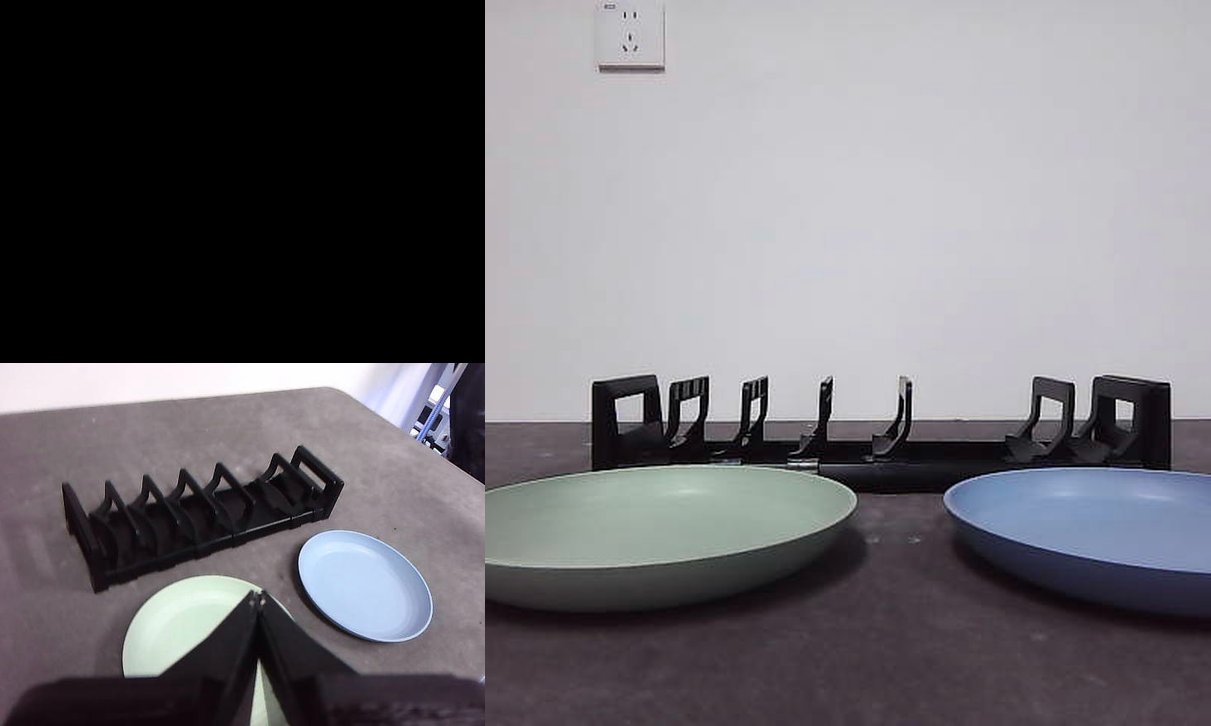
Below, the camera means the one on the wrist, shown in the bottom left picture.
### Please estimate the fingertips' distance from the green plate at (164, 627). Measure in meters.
~0.336 m

